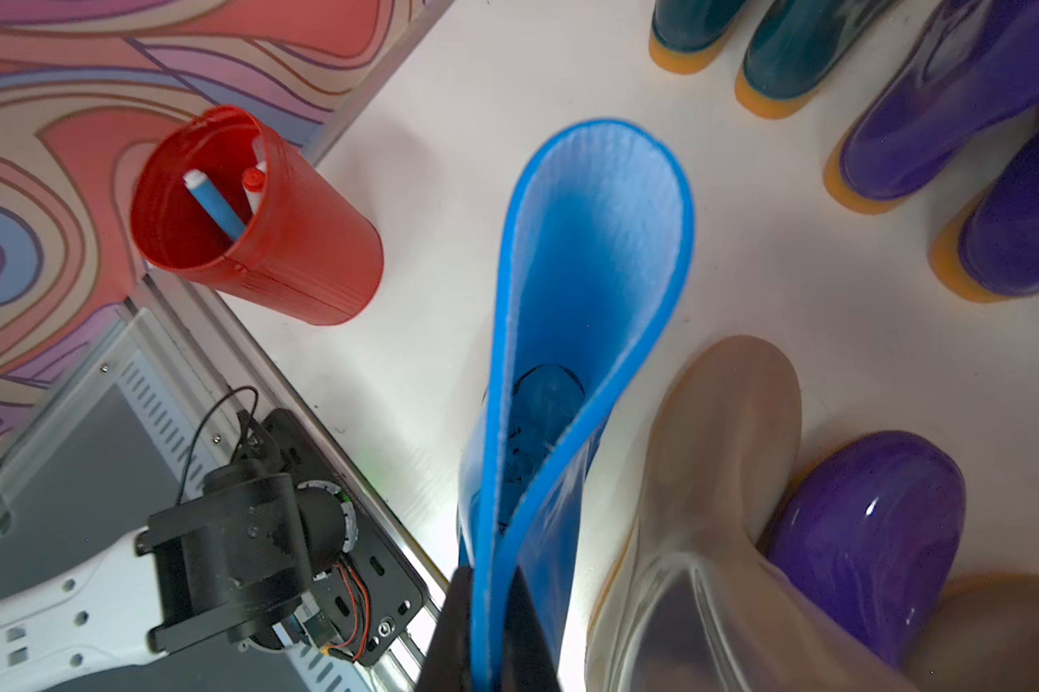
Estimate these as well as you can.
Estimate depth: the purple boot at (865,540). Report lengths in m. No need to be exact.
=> Around 0.26 m
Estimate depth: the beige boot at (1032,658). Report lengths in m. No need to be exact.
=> Around 0.24 m
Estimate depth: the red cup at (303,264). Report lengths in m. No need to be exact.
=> Around 0.33 m
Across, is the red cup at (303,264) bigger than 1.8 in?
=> Yes
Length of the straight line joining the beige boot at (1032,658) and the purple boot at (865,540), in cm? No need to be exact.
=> Around 9 cm
